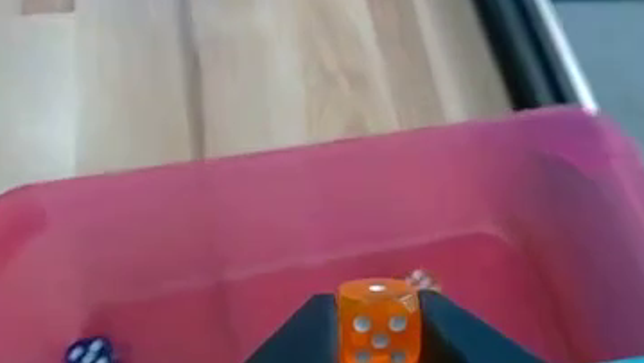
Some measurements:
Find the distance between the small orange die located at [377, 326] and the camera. approx. 9.7 centimetres
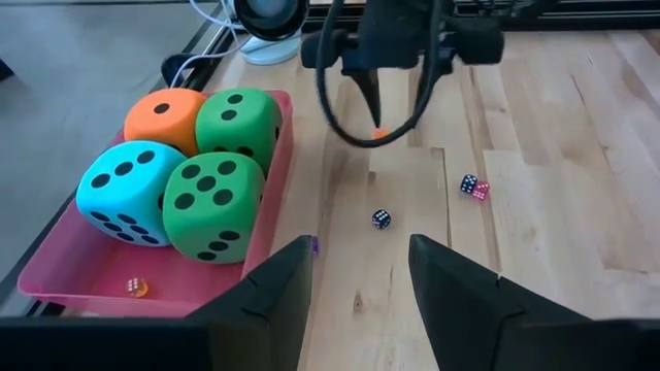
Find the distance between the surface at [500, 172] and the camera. approx. 36.9 centimetres
